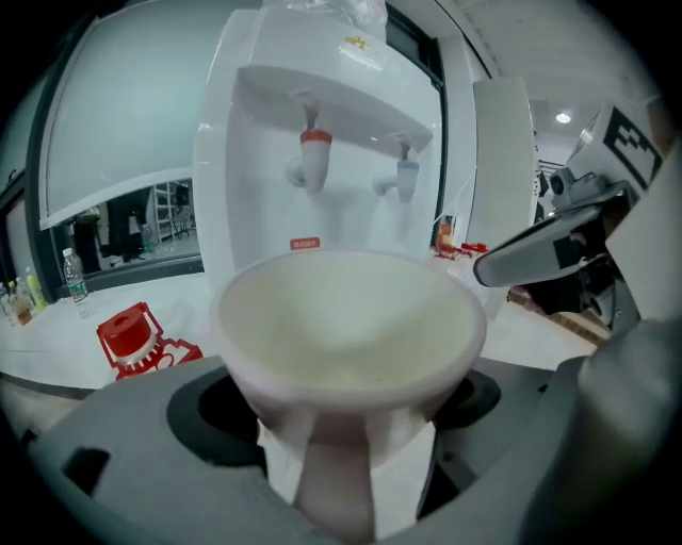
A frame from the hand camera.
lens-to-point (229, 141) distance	83 mm
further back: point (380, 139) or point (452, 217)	point (452, 217)
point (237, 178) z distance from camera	103 mm
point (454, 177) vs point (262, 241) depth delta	821 mm
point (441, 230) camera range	1003 mm
